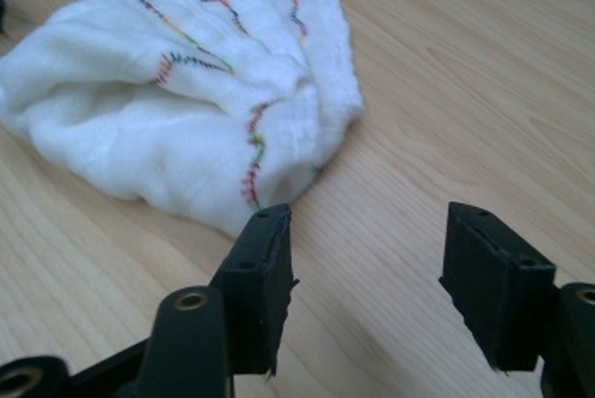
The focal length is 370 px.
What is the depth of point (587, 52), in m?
0.240
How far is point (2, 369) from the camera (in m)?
0.056
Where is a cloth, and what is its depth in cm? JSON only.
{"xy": [147, 128], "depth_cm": 15.1}
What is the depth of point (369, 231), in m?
0.161
